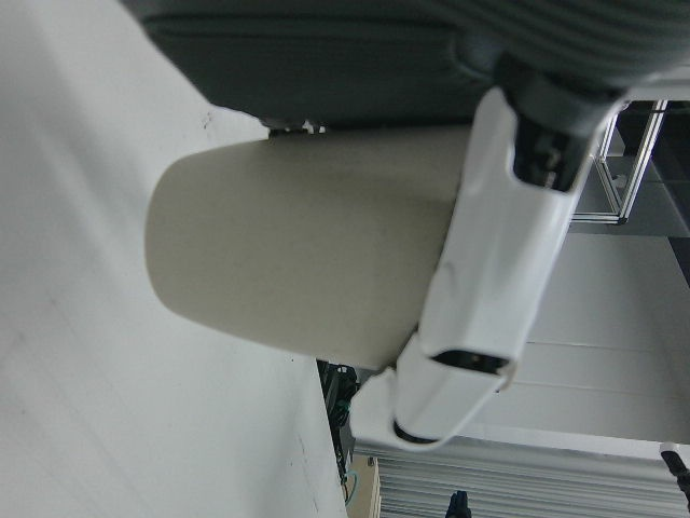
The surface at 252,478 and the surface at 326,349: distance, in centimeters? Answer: About 51.4 cm.
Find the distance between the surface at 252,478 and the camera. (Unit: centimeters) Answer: About 56.5 cm.
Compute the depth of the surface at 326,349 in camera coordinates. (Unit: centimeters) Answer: About 11.6 cm.
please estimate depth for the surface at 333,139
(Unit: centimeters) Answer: About 11.7 cm.
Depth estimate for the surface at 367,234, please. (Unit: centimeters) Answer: About 10.5 cm.
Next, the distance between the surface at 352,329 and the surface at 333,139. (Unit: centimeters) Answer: About 4.4 cm.
